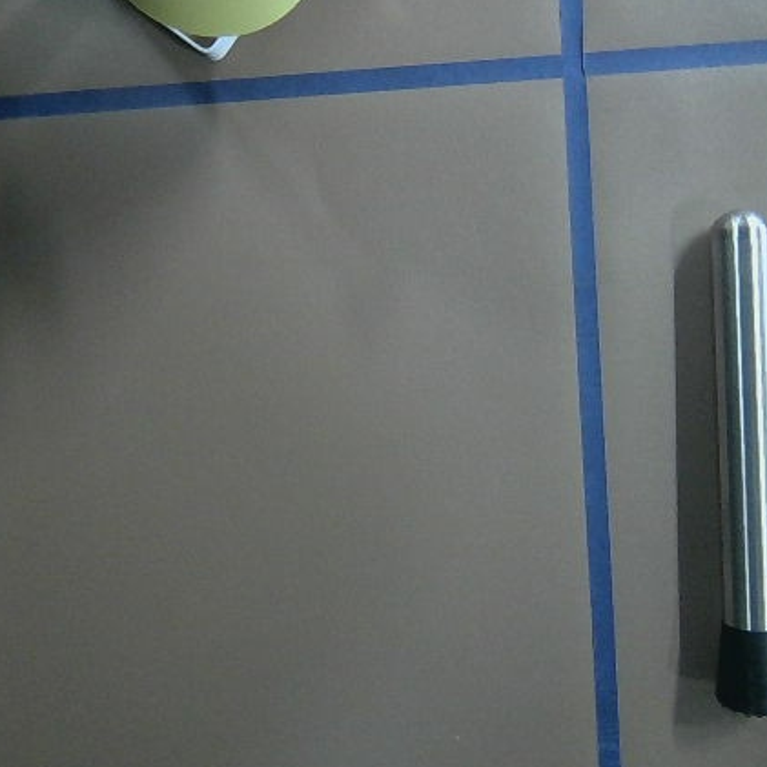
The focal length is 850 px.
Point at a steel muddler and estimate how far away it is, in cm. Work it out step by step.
Pixel: (747, 469)
Edge pixels: (729, 214), (757, 716)
Size in the image = √((757 − 729)² + (716 − 214)²) = 503 px
True size ≈ 20.8 cm
Depth = focal length × true size / size in the image = 850 × 20.8 / 503 = 35.1 cm
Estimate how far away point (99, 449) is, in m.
0.378
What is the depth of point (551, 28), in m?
0.361
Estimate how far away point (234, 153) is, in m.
0.369
